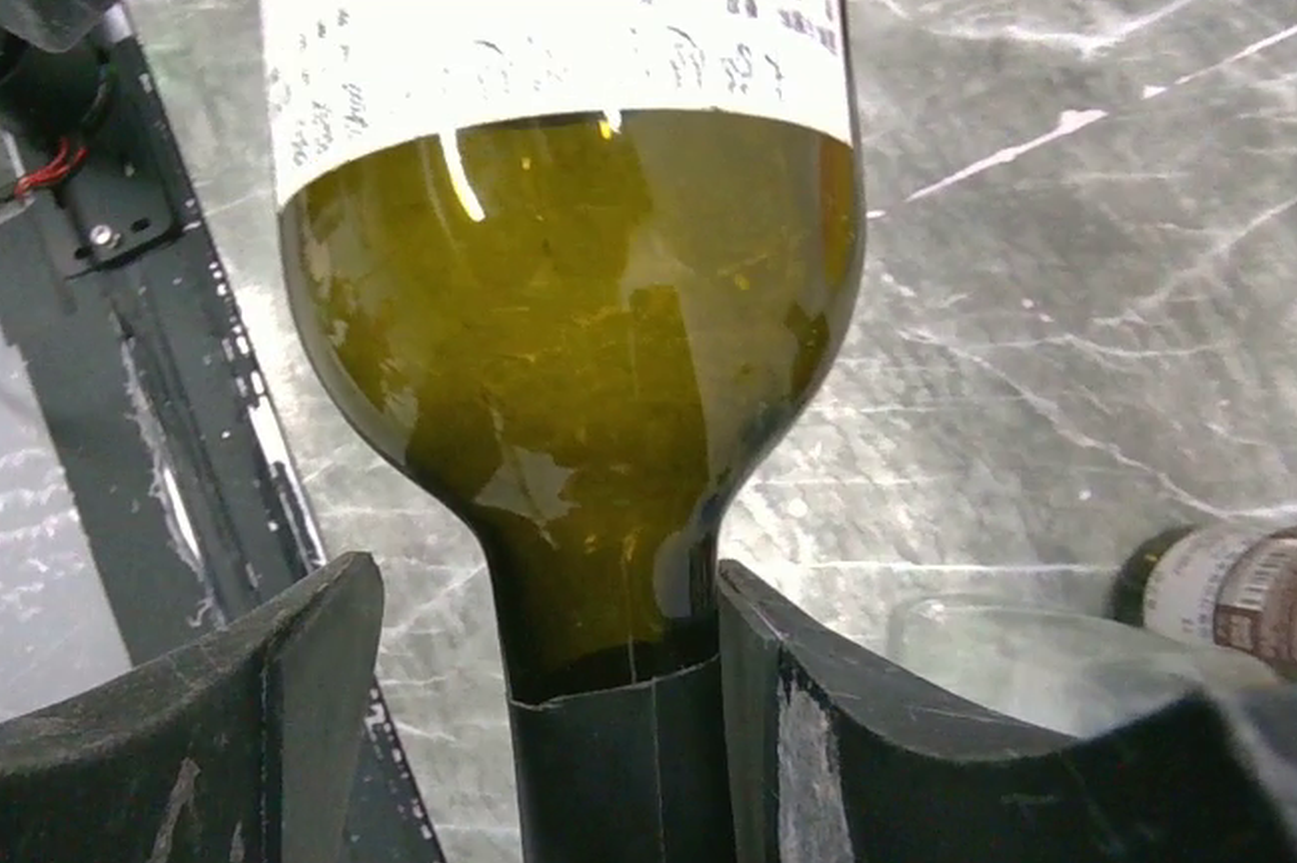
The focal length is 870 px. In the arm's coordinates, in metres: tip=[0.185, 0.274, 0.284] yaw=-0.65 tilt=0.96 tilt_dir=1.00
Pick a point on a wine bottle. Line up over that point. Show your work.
Wine bottle: at (566, 160)
Spot straight below the gripper: (539, 570)
Offset right in the image ~ 0.011 m
Offset up in the image ~ 0.048 m
Image right, in the arm's axes = (cos(yaw), sin(yaw)) = (cos(-0.65), sin(-0.65)) = (0.796, -0.605)
Image up, in the arm's axes = (-sin(yaw), cos(yaw)) = (0.605, 0.796)
Move = offset right * image right + offset up * image up = 0.011 * (0.796, -0.605) + 0.048 * (0.605, 0.796) = (0.038, 0.032) m
Goal = tip + move = (0.185, 0.274) + (0.038, 0.032) = (0.223, 0.306) m
Distance to move = sqrt(0.038**2 + 0.032**2) = 0.050 m
Lined up before moving (within 0.02 m)? 0.050 >= 0.02, so no
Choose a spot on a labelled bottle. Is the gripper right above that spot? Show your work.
Labelled bottle: at (1278, 594)
Spot straight below the gripper: (539, 570)
Offset right in the image ~ 0.223 m
Offset up in the image ~ -0.014 m
Image right, in the arm's axes = (cos(yaw), sin(yaw)) = (cos(-0.65), sin(-0.65)) = (0.796, -0.605)
Image up, in the arm's axes = (-sin(yaw), cos(yaw)) = (0.605, 0.796)
Move = offset right * image right + offset up * image up = 0.223 * (0.796, -0.605) + (-0.014) * (0.605, 0.796) = (0.169, -0.146) m
Goal = tip + move = (0.185, 0.274) + (0.169, -0.146) = (0.354, 0.128) m
Distance to move = sqrt(0.169**2 + (-0.146)**2) = 0.223 m
Lined up (within 0.02 m)? 0.223 >= 0.02, so no
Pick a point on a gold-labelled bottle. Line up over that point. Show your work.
Gold-labelled bottle: at (572, 276)
Spot straight below the gripper: (539, 570)
Offset right in the image ~ 0.012 m
Offset up in the image ~ 0.035 m
Image right, in the arm's axes = (cos(yaw), sin(yaw)) = (cos(-0.65), sin(-0.65)) = (0.796, -0.605)
Image up, in the arm's axes = (-sin(yaw), cos(yaw)) = (0.605, 0.796)
Move = offset right * image right + offset up * image up = 0.012 * (0.796, -0.605) + 0.035 * (0.605, 0.796) = (0.031, 0.021) m
Goal = tip + move = (0.185, 0.274) + (0.031, 0.021) = (0.216, 0.295) m
Distance to move = sqrt(0.031**2 + 0.021**2) = 0.037 m
Lined up before moving (within 0.02 m)? 0.037 >= 0.02, so no
